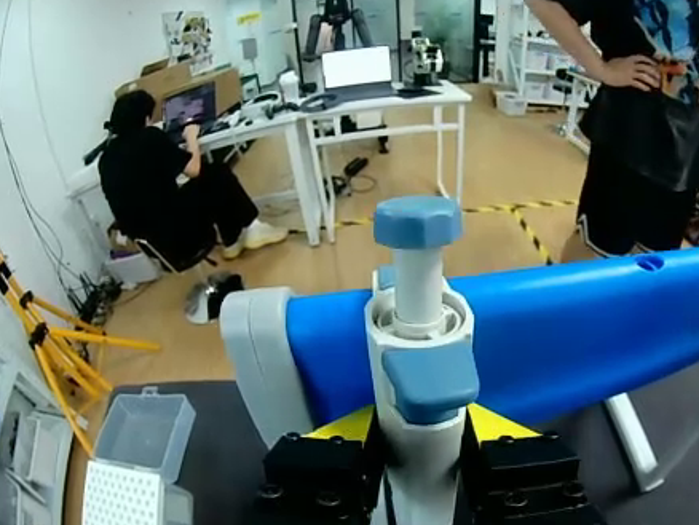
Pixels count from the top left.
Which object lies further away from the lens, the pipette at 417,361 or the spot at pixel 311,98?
The spot at pixel 311,98 is further.
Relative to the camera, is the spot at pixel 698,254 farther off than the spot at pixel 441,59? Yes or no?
No
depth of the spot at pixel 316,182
It's roughly 5.5 feet from the lens.
